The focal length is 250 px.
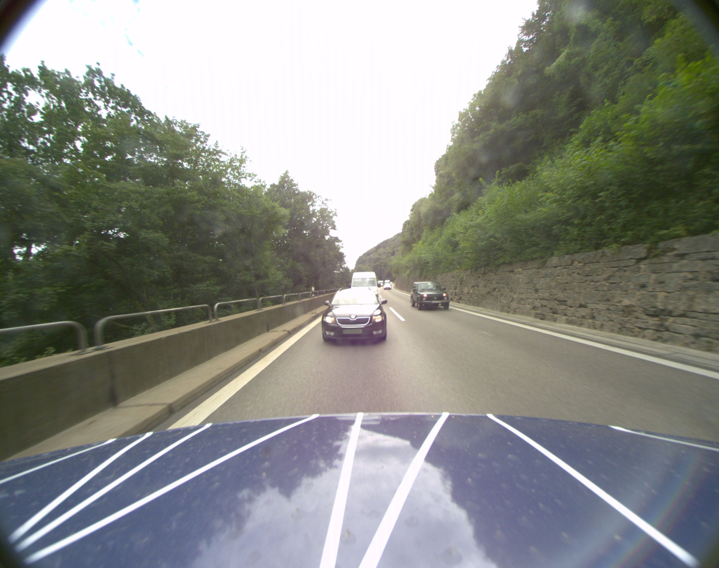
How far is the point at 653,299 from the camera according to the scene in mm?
5619

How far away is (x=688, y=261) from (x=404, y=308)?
40.8ft

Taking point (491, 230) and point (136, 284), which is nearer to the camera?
point (136, 284)

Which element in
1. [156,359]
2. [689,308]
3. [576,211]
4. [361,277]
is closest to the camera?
[156,359]

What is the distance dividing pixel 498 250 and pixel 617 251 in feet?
18.2

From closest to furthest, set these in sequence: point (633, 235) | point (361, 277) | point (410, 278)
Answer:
point (633, 235), point (361, 277), point (410, 278)

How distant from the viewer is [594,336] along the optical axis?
6782 millimetres

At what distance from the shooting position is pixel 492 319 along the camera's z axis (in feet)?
36.4

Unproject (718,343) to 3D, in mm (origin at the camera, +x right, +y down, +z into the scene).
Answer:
(6340, 1003, 4472)

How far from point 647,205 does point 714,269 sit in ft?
7.34

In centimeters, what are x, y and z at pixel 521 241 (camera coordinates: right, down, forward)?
(676, -189, 1062)

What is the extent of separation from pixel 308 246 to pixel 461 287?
21703 millimetres

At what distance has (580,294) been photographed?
7532 mm

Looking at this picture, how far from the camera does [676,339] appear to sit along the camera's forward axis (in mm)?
5027

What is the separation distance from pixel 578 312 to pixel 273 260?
23.8 meters

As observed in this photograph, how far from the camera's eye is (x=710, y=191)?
483 centimetres

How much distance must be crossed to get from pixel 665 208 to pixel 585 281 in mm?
2351

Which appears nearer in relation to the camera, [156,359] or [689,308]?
[156,359]

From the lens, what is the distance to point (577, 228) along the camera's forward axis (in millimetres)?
7779

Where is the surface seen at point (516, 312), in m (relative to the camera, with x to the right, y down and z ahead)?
(6.39, 1.05, 10.37)

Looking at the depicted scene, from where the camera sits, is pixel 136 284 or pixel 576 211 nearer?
pixel 576 211

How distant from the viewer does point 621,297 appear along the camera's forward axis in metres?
6.33

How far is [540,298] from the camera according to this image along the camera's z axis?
9.16m
